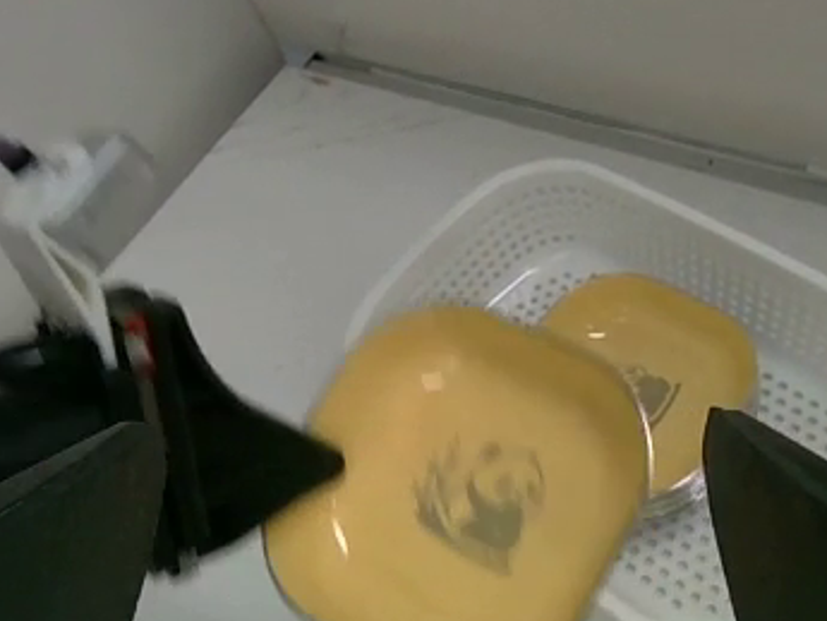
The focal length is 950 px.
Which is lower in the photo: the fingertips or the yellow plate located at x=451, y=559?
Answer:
In the photo, the yellow plate located at x=451, y=559 appears lower than the fingertips.
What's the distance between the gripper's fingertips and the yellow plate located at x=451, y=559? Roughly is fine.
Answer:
That's about 26 centimetres.
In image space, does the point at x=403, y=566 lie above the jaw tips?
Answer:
No.
